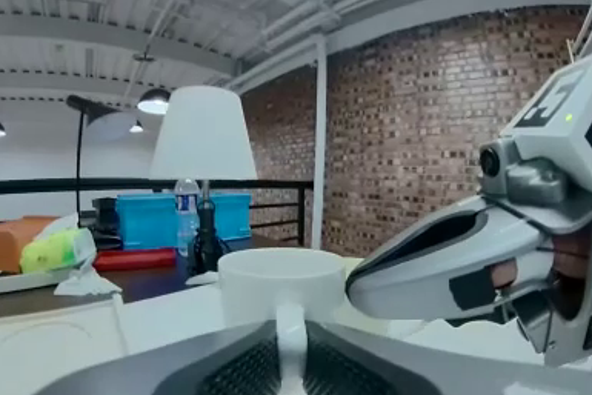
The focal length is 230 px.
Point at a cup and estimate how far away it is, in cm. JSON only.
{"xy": [260, 282], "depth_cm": 11.7}
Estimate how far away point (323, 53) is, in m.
2.170
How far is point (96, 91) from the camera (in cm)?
331.5
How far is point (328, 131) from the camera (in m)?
2.343
